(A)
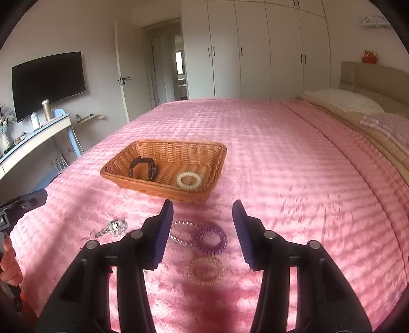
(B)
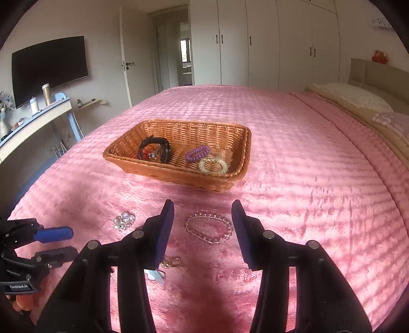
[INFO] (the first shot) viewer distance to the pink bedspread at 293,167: 39.6 centimeters
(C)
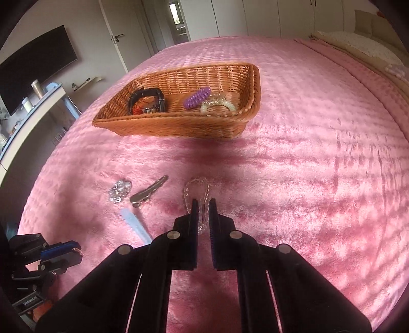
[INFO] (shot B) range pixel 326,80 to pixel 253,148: 220.8 centimeters
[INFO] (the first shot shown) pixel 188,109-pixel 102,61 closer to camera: Pixel 188,109
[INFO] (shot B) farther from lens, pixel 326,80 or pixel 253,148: Pixel 326,80
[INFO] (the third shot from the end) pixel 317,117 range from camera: 75.8 centimeters
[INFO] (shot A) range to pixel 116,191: 35.4 centimeters
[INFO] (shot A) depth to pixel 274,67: 160.5 centimeters
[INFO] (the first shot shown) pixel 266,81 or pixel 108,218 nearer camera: Pixel 108,218
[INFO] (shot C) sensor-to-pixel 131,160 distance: 22.9 centimeters
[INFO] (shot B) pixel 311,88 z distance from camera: 106.0 centimeters
